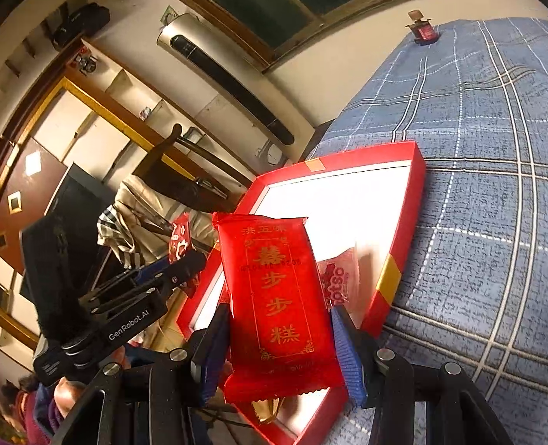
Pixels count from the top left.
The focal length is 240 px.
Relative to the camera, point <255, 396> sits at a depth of 8.6 centimeters.
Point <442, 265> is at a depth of 13.8 centimeters.
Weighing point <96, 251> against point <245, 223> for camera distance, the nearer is point <245, 223>.
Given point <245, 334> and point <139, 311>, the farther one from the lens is point <139, 311>.
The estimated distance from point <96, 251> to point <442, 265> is 213.3 centimeters.
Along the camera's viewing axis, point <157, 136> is 169.4 centimeters out.
